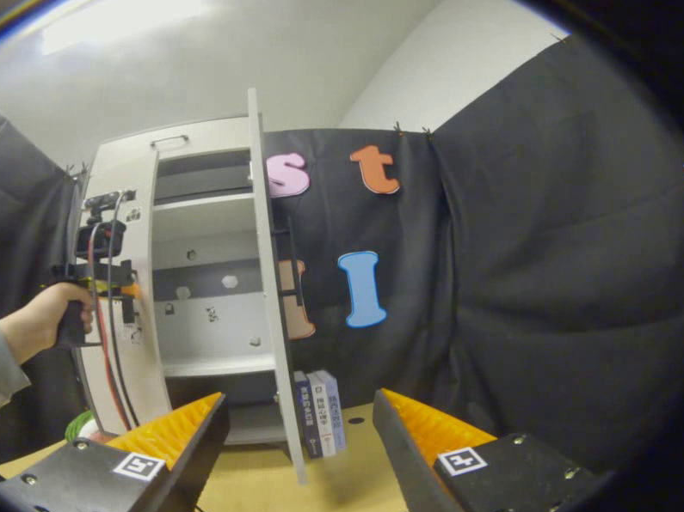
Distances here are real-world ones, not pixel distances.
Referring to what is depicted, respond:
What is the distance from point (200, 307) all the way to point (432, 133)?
1.34 metres

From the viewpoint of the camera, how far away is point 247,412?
65.9cm

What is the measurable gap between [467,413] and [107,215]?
4.637ft

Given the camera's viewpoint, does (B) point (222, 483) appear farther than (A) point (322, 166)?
No

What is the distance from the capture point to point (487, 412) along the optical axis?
2.644 ft

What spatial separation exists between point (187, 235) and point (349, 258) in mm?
577

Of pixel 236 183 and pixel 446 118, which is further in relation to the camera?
pixel 446 118

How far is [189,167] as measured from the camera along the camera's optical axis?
64.3 centimetres

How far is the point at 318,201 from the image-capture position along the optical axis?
1048 mm

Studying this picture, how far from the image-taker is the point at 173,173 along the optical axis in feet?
2.11

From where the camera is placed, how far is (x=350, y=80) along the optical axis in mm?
1987

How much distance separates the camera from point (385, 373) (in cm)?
96.0

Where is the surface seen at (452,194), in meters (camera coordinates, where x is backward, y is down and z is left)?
(-1.109, -0.306, -0.483)

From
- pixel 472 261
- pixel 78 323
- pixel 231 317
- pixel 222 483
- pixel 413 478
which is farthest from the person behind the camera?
pixel 472 261

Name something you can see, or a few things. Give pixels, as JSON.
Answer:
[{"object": "wooden tabletop", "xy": [298, 497]}]

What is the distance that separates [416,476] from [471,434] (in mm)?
34

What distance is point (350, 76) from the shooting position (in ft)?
6.37

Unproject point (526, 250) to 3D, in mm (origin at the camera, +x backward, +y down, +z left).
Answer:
(-754, -38, -607)
